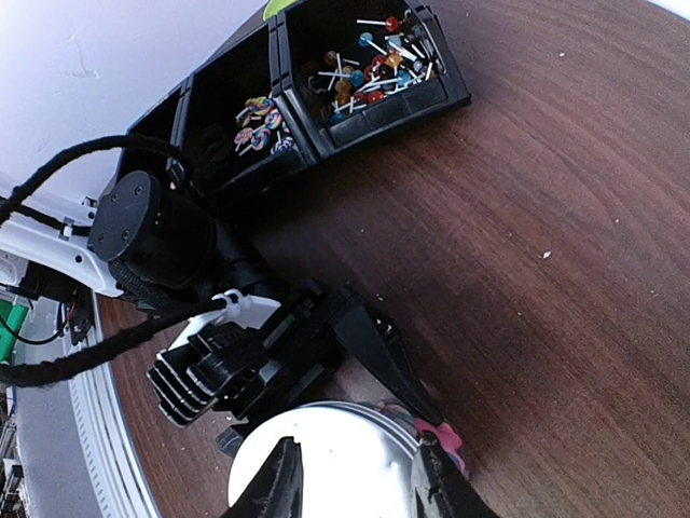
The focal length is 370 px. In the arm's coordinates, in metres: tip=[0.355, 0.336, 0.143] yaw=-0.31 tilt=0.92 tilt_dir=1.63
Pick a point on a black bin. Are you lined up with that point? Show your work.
Black bin: at (313, 27)
Where the gripper would land, going straight down: (447, 427)
Error right in the picture ≈ -0.072 m
Error up in the picture ≈ 0.354 m
Picture right, in the arm's axes = (cos(yaw), sin(yaw)) = (cos(-0.31), sin(-0.31)) = (0.952, -0.305)
Picture up, in the arm's axes = (-sin(yaw), cos(yaw)) = (0.305, 0.952)
Move = error right × picture right + error up × picture up = -0.072 × (0.952, -0.305) + 0.354 × (0.305, 0.952) = (0.039, 0.359) m
Target = tip + move = (0.355, 0.336) + (0.039, 0.359) = (0.394, 0.695) m
Length of the move = √(0.039² + 0.359²) = 0.361 m
Lined up (within 0.02 m)? 0.361 ≥ 0.02, so no
